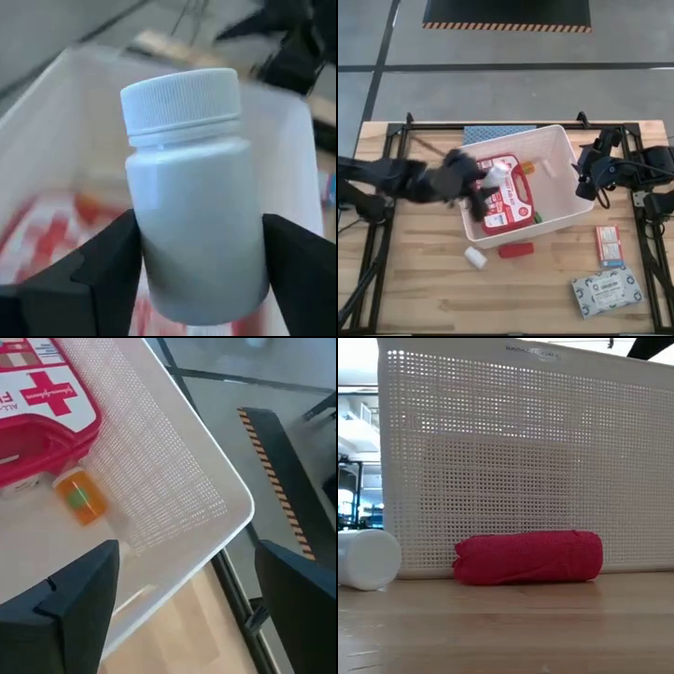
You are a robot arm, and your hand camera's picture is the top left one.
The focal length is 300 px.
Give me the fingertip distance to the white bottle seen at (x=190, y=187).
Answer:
Approximately 0.031 m
